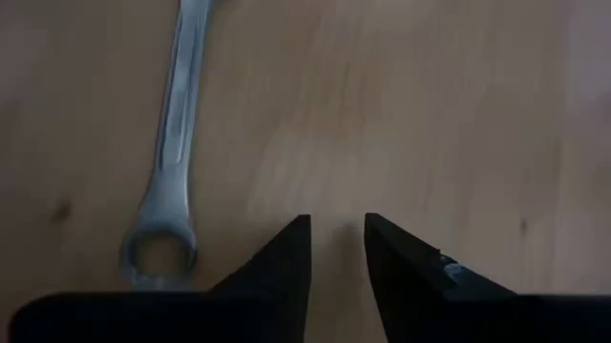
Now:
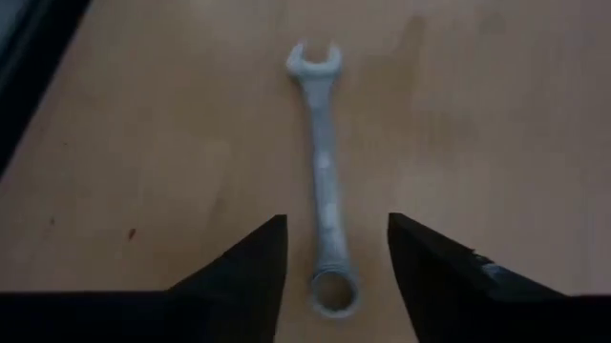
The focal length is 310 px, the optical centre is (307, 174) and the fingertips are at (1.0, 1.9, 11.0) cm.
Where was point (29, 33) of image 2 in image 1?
out of view
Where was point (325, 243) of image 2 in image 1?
[162, 188]
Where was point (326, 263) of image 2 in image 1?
[157, 217]
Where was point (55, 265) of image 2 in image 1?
out of view
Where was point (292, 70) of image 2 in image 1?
out of view
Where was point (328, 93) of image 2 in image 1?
[210, 6]
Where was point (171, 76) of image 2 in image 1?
out of view
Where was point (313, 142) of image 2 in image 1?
[174, 54]
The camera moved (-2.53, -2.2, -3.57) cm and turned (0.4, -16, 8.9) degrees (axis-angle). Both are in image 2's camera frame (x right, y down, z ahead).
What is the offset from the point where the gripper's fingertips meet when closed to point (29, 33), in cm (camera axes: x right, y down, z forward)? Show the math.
Match in image 1: out of view, so can't triangulate
Estimated depth ≈ 18.2 cm
Right of the camera ≈ -16.5 cm
Down from the camera ≈ -8.4 cm
From the fingertips = (right, down, depth) - fingertips = (-16.5, -8.4, 18.2) - (1.0, 1.9, 11.0) = (-17.5, -10.3, 7.2) cm
If I closed now, would that point be between the fingertips? no
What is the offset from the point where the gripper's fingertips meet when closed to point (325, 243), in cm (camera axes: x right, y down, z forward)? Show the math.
Match in image 1: (162, 188)
Lens distortion: small
Without the rotation = (162, 188) rotated by (-0.4, 16, -8.9) degrees = (261, 203)
Disparity in x = 261 - 325 = -64 px
Pixels from centre = 261 - 307 = -46 px
Depth = (focal length × move right - pixels from centre × move ahead) / disparity = (310 × (-2.53) - (-46) × (-3.57)) / (-64) = (-784.3 - 164.22) / (-64) = -948.52 / (-64) = 14.8 cm
Right of the camera = (x - centre x) × depth / focal length = (325 - 307) × 14.8 / 310 = 0.9 cm
Down from the camera = (y - centre y) × depth / focal length = (243 - 174) × 14.8 / 310 = 3.3 cm
From the fingertips = (right, down, depth) - fingertips = (0.9, 3.3, 14.8) - (1.0, 1.9, 11.0) = (-0.1, 1.4, 3.8) cm
If I closed now, would that point be between the fingertips? no
